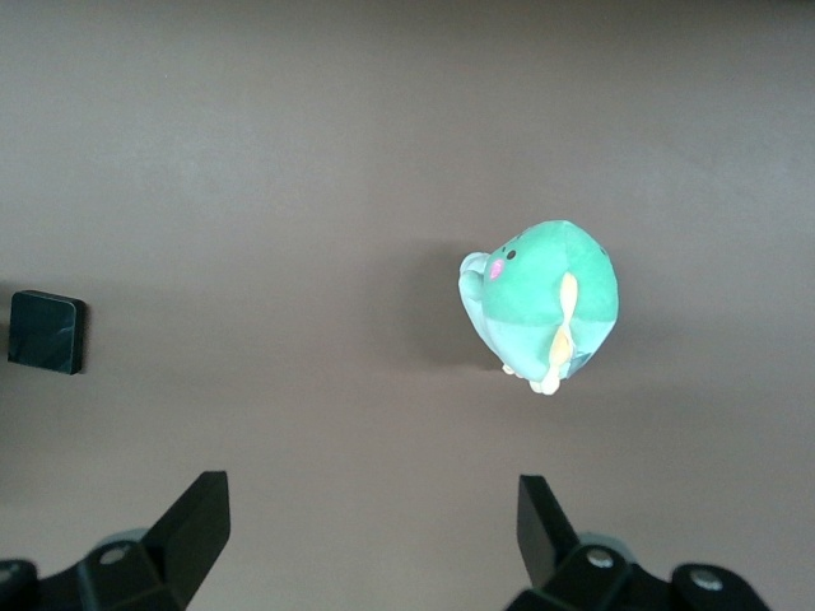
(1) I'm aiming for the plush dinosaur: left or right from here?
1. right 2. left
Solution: 1. right
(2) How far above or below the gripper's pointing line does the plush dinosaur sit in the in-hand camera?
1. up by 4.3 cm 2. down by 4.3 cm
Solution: 1. up by 4.3 cm
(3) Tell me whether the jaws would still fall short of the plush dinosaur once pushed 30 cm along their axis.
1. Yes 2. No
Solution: 2. No
